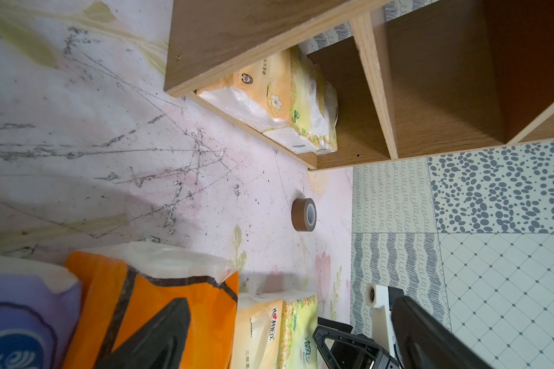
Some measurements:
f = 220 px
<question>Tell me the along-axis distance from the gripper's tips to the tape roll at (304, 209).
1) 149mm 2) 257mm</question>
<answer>2</answer>
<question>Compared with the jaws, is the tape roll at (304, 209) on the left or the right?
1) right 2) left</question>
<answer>1</answer>
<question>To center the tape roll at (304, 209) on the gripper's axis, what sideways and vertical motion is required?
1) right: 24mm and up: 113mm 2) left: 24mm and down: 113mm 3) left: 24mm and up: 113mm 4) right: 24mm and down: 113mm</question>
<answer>4</answer>
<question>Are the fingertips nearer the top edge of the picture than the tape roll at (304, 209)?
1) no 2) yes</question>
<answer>1</answer>
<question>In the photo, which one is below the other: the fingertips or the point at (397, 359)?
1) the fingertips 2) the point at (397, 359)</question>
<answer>2</answer>
